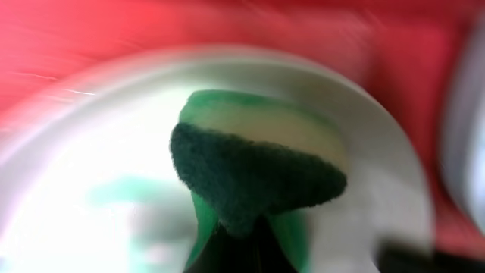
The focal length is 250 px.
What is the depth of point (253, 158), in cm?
9.4
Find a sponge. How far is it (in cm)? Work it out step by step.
Position in the image: (258, 151)
Edges: (181, 181), (324, 119)
Span in the image = sqrt((324 - 181)^2 + (181 - 119)^2) = 156 px
Real span ≈ 6.4 cm
Depth = focal length * real span / span in the image = 250 * 6.4 / 156 = 10.3 cm
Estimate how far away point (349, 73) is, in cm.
10.3
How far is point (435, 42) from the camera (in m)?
0.112
